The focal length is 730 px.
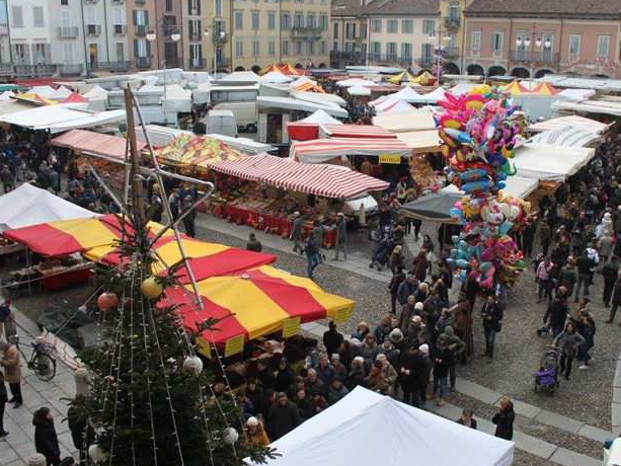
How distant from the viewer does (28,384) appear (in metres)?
11.1

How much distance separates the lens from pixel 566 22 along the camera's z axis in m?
50.6

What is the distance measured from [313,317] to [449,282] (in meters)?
4.46

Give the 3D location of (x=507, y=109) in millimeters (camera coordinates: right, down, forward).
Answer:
(3666, -2297, 13457)

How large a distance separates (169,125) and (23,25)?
2011cm

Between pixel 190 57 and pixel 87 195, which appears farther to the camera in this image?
pixel 190 57

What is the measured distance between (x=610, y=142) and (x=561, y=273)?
1725 centimetres

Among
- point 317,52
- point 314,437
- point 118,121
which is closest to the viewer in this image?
point 314,437

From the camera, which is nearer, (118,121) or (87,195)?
(87,195)

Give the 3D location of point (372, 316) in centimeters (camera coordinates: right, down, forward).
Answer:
(115, 156, 1360)

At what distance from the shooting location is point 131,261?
530 centimetres

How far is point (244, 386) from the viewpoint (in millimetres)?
10393

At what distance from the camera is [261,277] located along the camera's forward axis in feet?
36.5

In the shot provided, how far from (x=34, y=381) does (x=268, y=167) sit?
9.70 m

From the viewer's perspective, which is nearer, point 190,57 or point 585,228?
point 585,228

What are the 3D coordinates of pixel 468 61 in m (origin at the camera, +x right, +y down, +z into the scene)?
(12.43, -13.52, 56.87)

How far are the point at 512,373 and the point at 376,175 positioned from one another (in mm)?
12401

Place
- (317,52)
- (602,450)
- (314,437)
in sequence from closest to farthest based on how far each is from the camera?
(314,437) < (602,450) < (317,52)

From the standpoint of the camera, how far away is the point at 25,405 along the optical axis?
10517 millimetres

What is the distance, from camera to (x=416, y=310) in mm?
11397

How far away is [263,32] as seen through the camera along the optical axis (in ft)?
195

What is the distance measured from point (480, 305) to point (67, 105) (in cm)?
1855

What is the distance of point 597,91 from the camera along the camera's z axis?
39.7 meters
